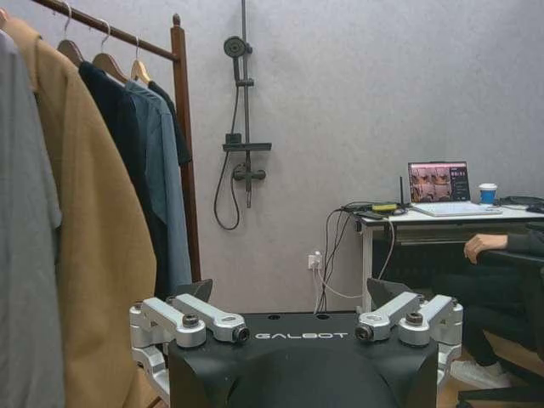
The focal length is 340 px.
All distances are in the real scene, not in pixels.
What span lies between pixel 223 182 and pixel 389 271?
3.575 ft

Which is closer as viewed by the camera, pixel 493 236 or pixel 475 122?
pixel 493 236

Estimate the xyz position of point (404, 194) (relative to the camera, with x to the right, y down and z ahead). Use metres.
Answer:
(0.783, -0.086, 2.015)

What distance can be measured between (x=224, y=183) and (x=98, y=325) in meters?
1.494

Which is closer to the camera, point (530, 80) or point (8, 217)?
point (8, 217)

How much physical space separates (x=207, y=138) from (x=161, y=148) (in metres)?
1.228

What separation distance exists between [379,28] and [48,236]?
199.5 cm

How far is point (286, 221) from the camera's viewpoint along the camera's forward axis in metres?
2.049

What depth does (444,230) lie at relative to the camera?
5.331ft

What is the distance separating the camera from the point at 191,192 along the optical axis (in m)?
1.248

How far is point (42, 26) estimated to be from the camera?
73.86 inches

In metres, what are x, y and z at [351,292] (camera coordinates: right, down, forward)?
(0.485, 0.531, 2.105)

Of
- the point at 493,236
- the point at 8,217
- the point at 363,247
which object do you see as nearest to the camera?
the point at 8,217

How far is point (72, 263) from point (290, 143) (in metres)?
1.579

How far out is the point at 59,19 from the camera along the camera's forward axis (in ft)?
6.118

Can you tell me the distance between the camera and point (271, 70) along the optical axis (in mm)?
1924

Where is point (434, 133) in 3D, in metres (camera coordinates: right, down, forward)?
(0.953, -0.444, 1.980)

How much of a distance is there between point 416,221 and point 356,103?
81.2 centimetres

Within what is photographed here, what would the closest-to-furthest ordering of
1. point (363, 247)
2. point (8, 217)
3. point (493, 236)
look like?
1. point (8, 217)
2. point (493, 236)
3. point (363, 247)

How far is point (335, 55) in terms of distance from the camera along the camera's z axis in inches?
75.37

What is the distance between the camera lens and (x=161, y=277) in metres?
0.764

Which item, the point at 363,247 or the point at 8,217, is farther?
the point at 363,247

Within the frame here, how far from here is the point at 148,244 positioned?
63.4cm
